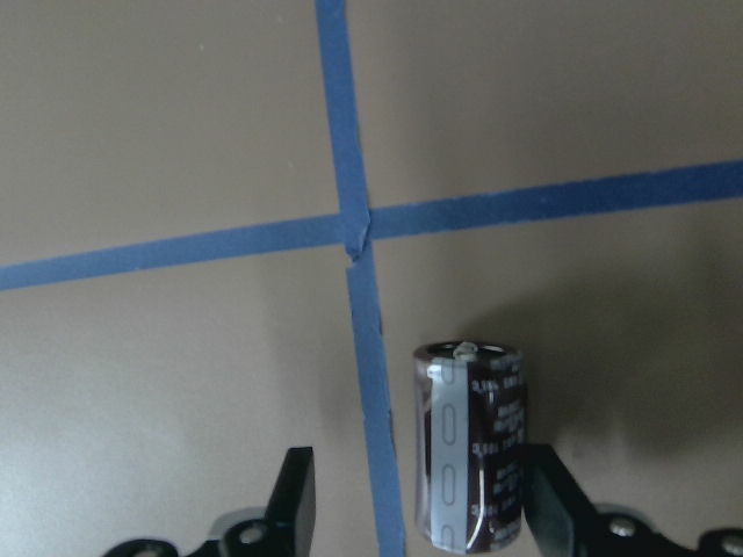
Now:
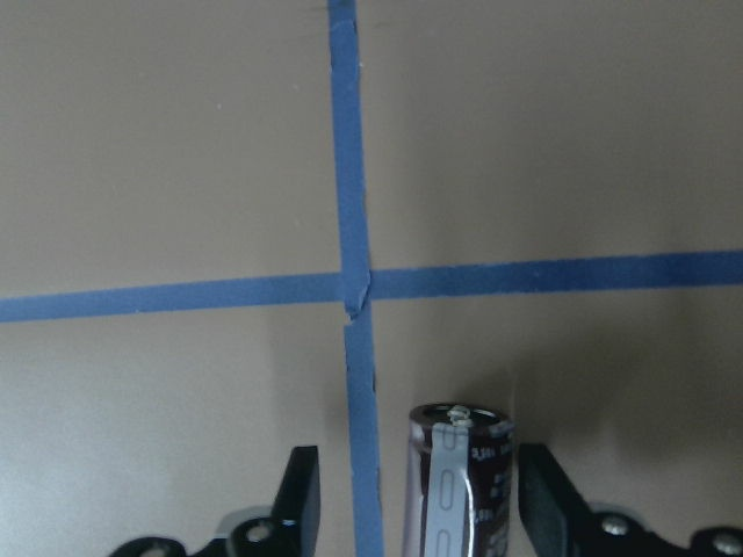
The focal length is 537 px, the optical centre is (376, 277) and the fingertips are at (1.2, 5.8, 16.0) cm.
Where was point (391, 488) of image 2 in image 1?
[403, 431]
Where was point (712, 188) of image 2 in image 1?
[728, 94]
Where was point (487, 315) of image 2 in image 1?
[492, 248]
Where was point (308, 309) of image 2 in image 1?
[308, 254]
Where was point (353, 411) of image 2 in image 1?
[361, 355]
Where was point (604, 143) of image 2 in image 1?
[609, 54]
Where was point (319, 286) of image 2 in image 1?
[318, 229]
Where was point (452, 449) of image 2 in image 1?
[451, 383]
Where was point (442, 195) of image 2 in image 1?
[440, 124]
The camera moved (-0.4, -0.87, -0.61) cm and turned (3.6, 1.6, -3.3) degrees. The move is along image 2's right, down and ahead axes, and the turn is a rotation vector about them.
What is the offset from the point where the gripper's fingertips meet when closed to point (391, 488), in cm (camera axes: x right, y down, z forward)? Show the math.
Same point in image 1: (403, 431)
Lens distortion: small
With the camera's turn undone = (403, 431) rotated by (-3.6, -1.6, 3.3) degrees = (378, 469)
Shift in y = 469 - 488 = -19 px
Pixels from centre = 469 - 277 = 192 px
Depth = (focal length * move down - pixels from centre * move ahead) / shift = (537 * (-0.87) - 192 * (-0.61)) / (-19) = (-467.19 - (-117.12)) / (-19) = -350.07 / (-19) = 18.4 cm
Right of the camera = (x - centre x) * depth / focal length = (391 - 376) * 18.4 / 537 = 0.5 cm
Down from the camera = (y - centre y) * depth / focal length = (488 - 277) * 18.4 / 537 = 7.2 cm
Offset = (right, down, depth) - fingertips = (0.5, 7.2, 18.4) - (1.2, 5.8, 16.0) = (-0.7, 1.4, 2.4) cm
Would the fingertips close on that exact spot? no
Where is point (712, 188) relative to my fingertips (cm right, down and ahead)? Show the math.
Same point in image 1: (728, 94)
Lens distortion: small
With the camera's turn undone = (728, 94) rotated by (-3.6, -1.6, 3.3) degrees = (710, 153)
Shift in y = 153 - 188 = -35 px
Pixels from centre = 153 - 277 = -124 px
Depth = (focal length * move down - pixels from centre * move ahead) / shift = (537 * (-0.87) - (-124) * (-0.61)) / (-35) = (-467.19 - 75.64) / (-35) = -542.83 / (-35) = 15.5 cm
Right of the camera = (x - centre x) * depth / focal length = (712 - 376) * 15.5 / 537 = 9.7 cm
Down from the camera = (y - centre y) * depth / focal length = (188 - 277) * 15.5 / 537 = -2.6 cm
Offset = (right, down, depth) - fingertips = (9.7, -2.6, 15.5) - (1.2, 5.8, 16.0) = (8.5, -8.4, -0.5) cm
Would the fingertips close on that exact spot? no
